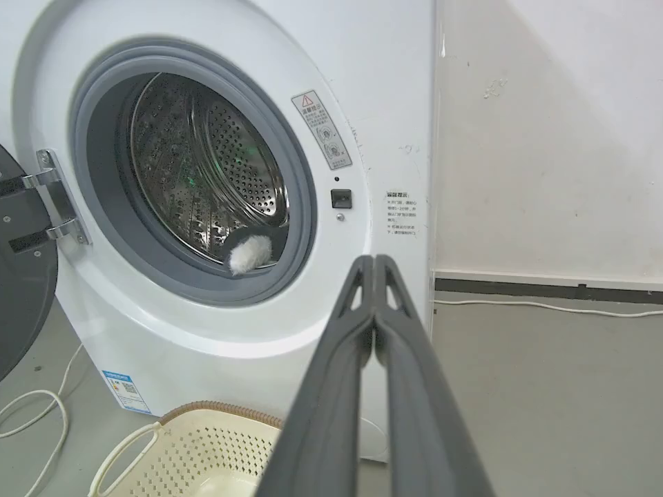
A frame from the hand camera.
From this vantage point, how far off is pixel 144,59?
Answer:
36.9 cm
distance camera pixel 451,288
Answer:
97.2 cm
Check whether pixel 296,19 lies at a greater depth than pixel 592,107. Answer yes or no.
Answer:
No
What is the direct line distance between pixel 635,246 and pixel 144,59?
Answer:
103.9 cm
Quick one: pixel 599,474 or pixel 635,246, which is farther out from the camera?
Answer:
Pixel 635,246
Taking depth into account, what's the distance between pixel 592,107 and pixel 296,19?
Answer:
71.2 cm
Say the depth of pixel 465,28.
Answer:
68.9 cm
